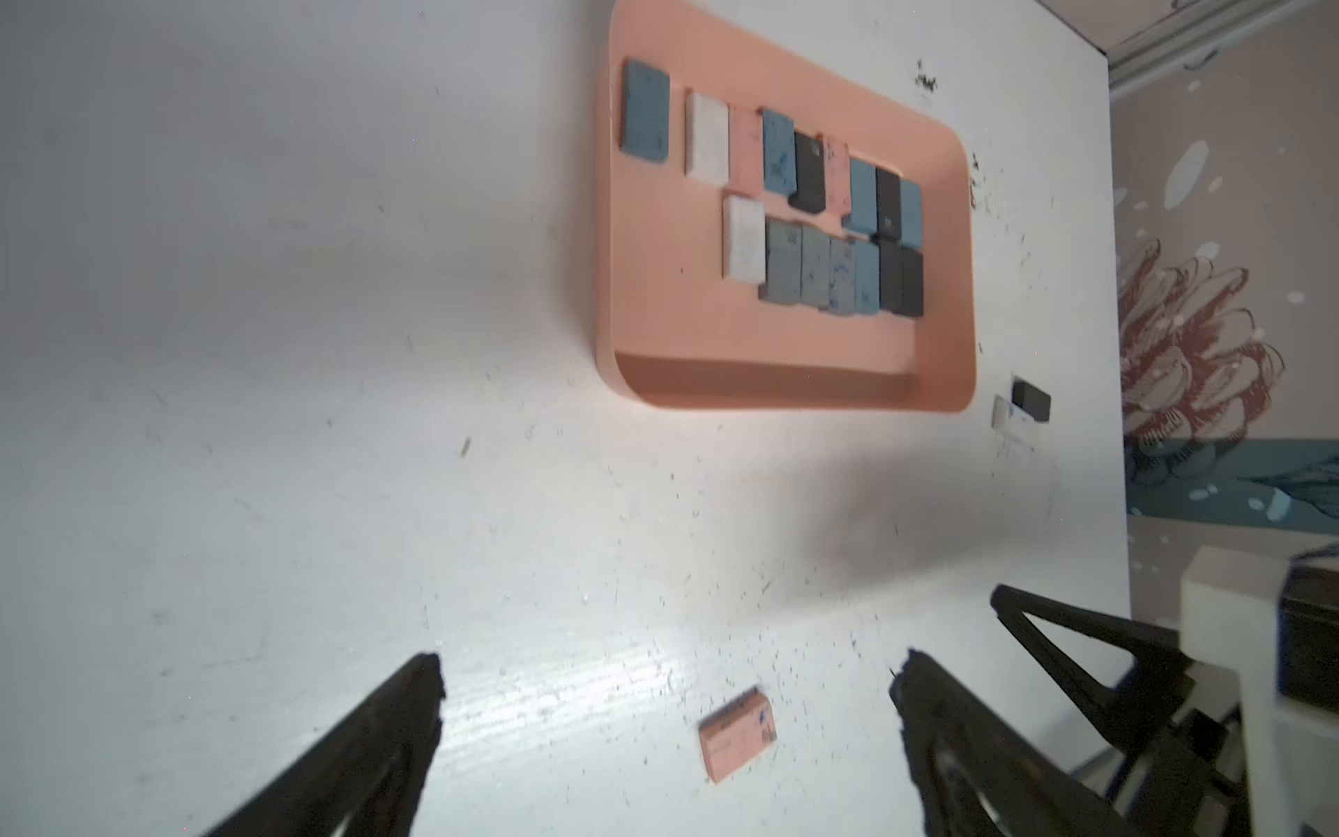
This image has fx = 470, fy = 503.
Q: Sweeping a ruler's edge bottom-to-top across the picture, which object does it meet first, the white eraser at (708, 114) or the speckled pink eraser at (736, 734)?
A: The speckled pink eraser
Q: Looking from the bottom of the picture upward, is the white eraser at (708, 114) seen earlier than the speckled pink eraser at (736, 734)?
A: No
